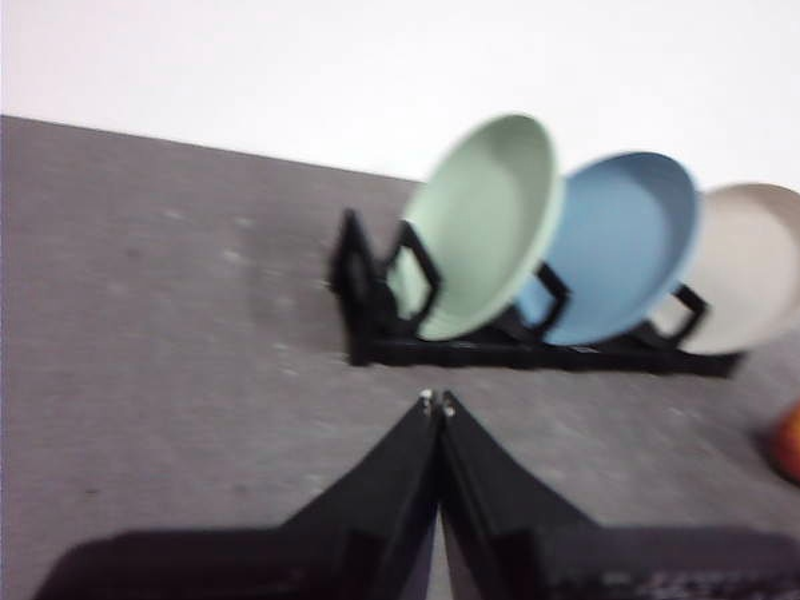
Left or right: which way must the jaws travel to line up with the green plate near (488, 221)? -> Right
In the approach direction, what's the distance between the fingertips and the rack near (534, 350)? (in cm) -> 36.0 cm
Tell me which way, left or right, the TCP should go for the rack. -> Right
